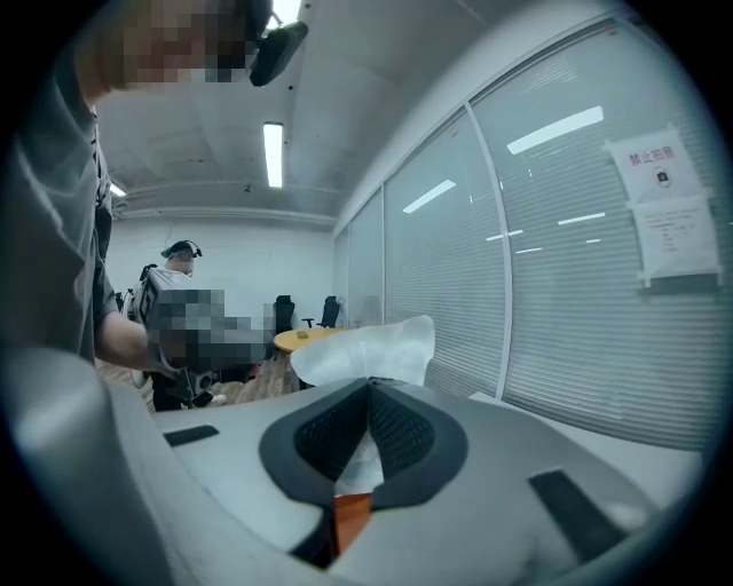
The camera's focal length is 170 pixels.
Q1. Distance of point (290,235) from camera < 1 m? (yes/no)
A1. No

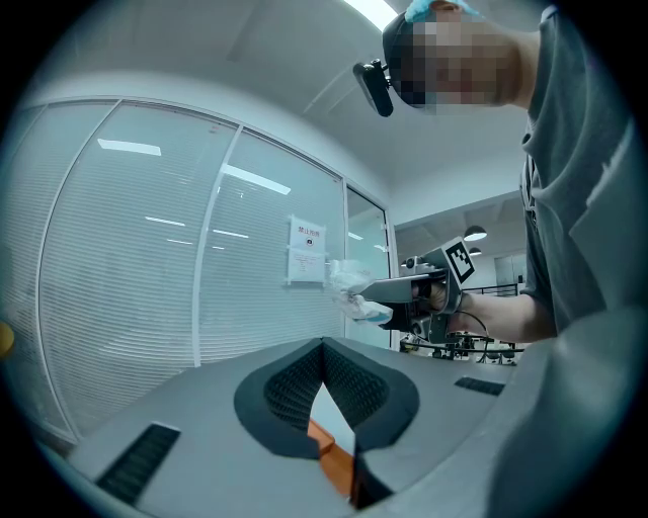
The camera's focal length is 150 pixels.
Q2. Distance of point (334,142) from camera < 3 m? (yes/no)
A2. Yes

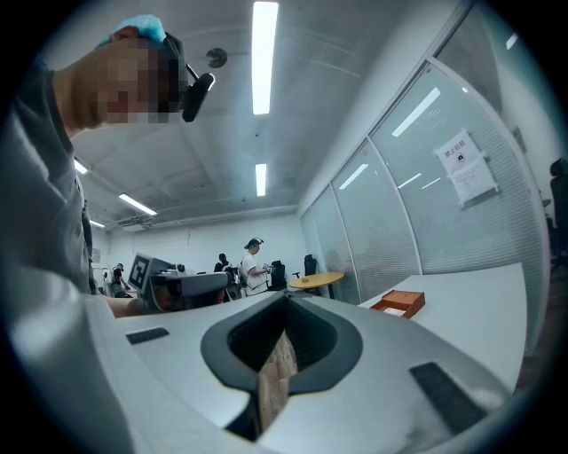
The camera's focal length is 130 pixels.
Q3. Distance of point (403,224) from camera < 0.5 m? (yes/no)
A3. No

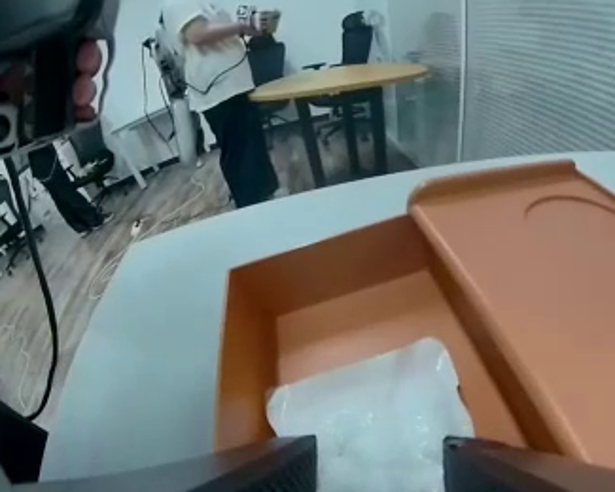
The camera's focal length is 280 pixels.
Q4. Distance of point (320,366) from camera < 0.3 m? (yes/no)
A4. Yes

